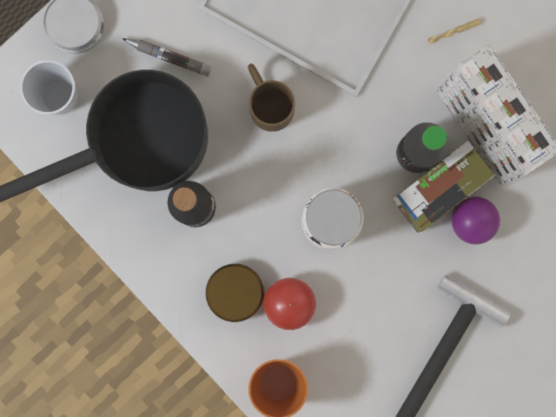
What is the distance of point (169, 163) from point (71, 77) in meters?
0.200

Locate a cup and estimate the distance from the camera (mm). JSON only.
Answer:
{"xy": [49, 88], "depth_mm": 1930}

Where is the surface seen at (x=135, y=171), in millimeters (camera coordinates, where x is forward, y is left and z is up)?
(1924, 210, 55)

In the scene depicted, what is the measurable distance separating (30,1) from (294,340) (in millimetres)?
839

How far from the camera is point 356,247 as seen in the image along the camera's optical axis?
192.3 cm

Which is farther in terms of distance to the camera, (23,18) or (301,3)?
(23,18)

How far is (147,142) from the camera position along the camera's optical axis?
75.83 inches

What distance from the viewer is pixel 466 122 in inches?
73.43

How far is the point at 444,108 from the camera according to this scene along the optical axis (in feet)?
6.340

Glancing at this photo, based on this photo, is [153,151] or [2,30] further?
[2,30]

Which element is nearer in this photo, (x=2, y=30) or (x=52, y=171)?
(x=52, y=171)

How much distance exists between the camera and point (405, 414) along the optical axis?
1887 mm

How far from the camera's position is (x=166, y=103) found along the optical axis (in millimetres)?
1929

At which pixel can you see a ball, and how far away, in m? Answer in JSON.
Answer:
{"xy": [475, 221], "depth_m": 1.855}

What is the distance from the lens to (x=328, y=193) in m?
1.781

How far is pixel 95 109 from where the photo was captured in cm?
186.5

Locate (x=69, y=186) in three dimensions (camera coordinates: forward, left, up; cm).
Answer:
(192.7, 30.9, 3.3)

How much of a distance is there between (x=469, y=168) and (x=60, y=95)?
2.000 feet

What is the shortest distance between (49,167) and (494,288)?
0.670 metres
